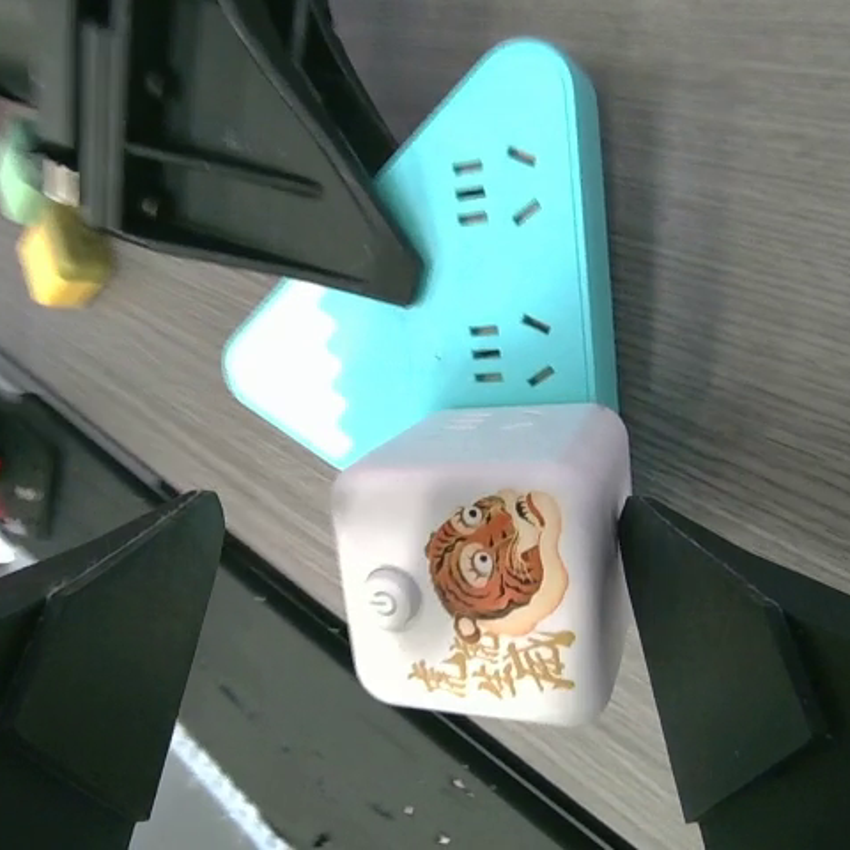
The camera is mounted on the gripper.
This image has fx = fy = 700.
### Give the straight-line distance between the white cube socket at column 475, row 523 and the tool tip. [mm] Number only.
17

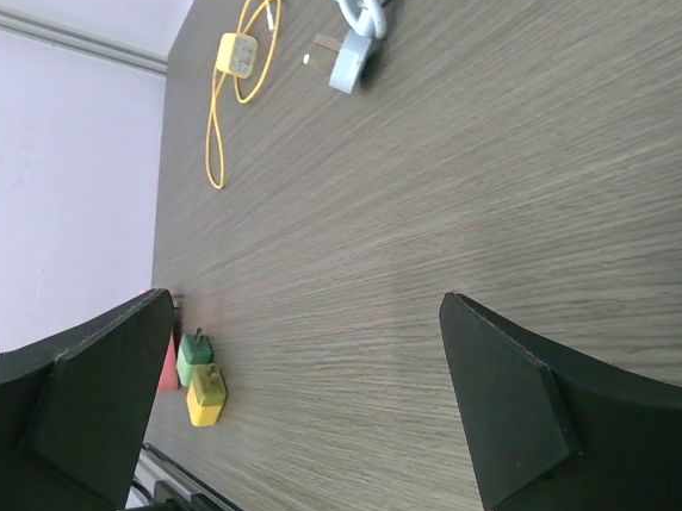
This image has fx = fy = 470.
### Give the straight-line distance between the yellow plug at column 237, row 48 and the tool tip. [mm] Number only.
407

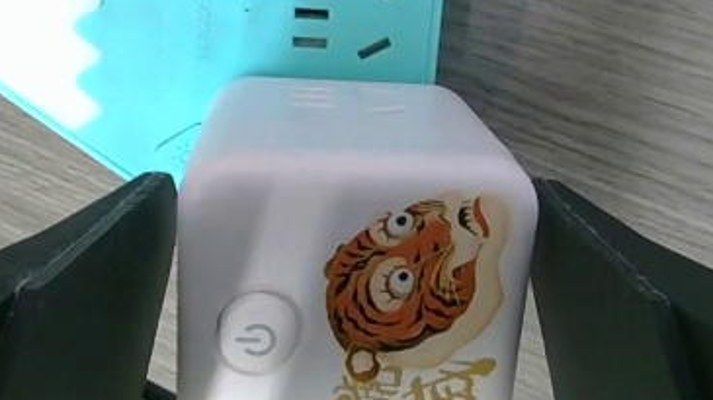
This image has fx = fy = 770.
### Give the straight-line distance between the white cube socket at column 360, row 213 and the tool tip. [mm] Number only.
32

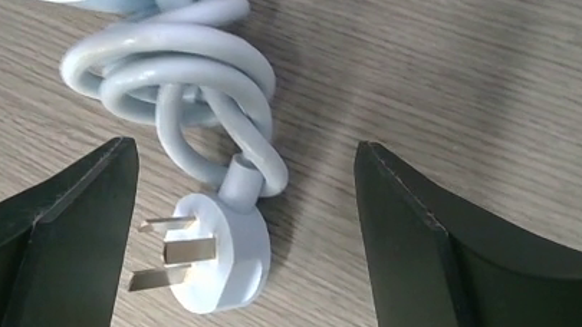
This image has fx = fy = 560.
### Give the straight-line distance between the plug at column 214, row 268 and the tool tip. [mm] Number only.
39

